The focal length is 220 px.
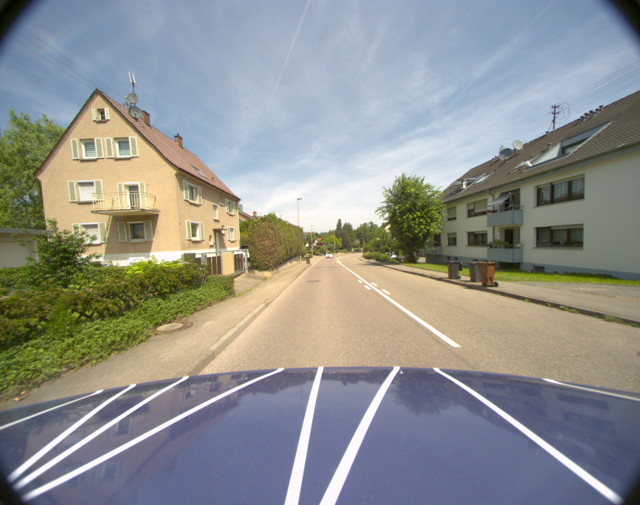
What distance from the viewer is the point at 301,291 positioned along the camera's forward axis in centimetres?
963

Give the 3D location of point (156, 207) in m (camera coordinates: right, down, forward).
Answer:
(-10.64, -3.06, 14.50)

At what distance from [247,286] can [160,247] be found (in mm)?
8095

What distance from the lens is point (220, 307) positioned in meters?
6.68

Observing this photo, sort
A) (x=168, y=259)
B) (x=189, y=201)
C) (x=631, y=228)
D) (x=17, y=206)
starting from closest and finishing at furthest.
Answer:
1. (x=631, y=228)
2. (x=168, y=259)
3. (x=189, y=201)
4. (x=17, y=206)

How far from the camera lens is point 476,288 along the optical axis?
945 cm

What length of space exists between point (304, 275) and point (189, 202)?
9759 millimetres

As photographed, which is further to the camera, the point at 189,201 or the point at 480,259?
the point at 480,259

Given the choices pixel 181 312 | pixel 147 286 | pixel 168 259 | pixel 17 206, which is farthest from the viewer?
pixel 17 206

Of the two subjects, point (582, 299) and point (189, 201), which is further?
point (189, 201)

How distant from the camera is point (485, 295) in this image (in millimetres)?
8130

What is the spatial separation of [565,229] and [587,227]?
127 centimetres

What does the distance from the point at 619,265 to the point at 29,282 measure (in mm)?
23277

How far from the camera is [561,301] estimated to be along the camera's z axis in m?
6.58

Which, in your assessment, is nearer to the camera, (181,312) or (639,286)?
(181,312)

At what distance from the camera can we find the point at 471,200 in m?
20.1

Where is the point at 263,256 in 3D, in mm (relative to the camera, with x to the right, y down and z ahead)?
(-3398, 85, 13320)

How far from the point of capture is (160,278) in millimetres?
5268

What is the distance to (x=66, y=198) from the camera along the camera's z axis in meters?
14.6

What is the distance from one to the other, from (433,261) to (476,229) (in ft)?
26.7

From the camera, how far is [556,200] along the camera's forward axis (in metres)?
13.7

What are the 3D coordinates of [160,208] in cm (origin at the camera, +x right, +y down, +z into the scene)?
(-1038, -300, 1452)

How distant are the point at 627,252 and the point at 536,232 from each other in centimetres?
454
